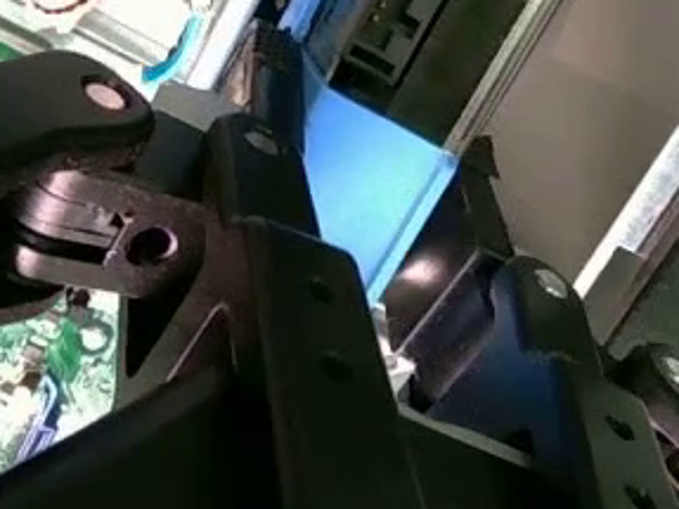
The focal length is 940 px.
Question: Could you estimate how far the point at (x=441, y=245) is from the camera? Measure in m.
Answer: 0.145

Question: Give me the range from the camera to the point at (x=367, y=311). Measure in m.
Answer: 0.093

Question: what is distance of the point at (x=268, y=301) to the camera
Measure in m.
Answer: 0.088

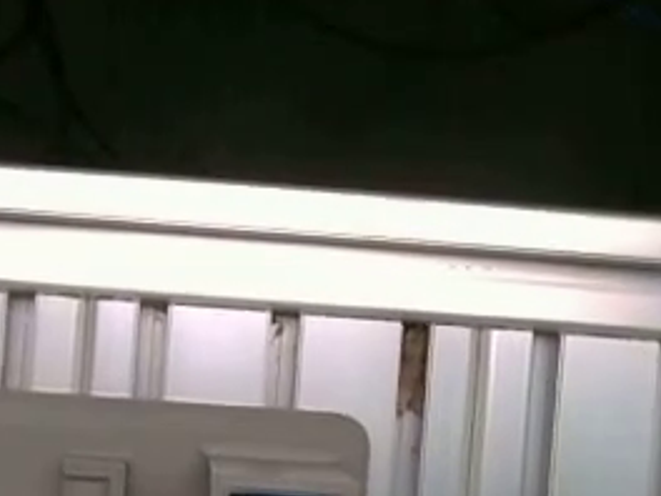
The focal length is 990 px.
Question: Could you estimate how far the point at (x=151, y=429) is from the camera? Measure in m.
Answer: 0.282

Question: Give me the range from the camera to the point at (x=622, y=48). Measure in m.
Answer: 1.193

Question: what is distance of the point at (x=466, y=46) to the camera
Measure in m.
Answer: 1.171

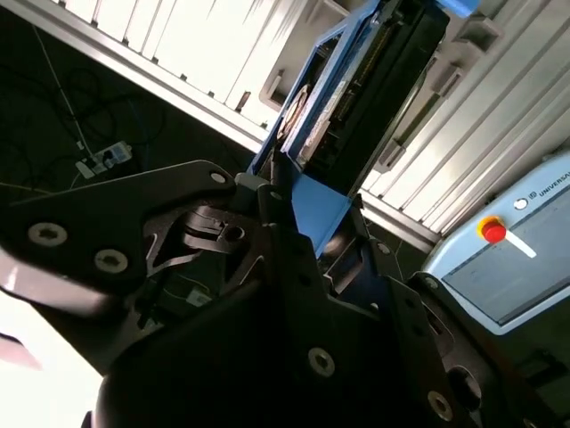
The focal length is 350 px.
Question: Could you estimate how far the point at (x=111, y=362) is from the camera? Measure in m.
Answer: 0.061

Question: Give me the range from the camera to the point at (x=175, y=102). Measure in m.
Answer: 0.463

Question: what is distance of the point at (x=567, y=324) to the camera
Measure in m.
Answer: 1.725

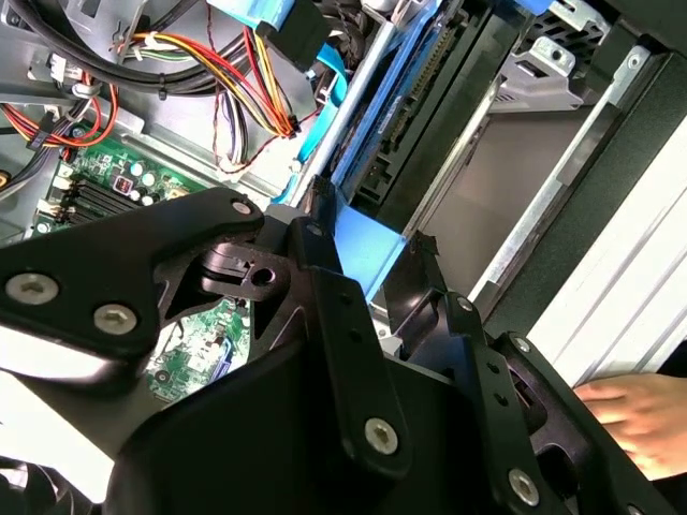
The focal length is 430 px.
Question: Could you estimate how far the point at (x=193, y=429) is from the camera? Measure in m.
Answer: 0.059

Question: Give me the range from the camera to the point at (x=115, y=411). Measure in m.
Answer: 0.062

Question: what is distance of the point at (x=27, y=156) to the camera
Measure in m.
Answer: 0.290

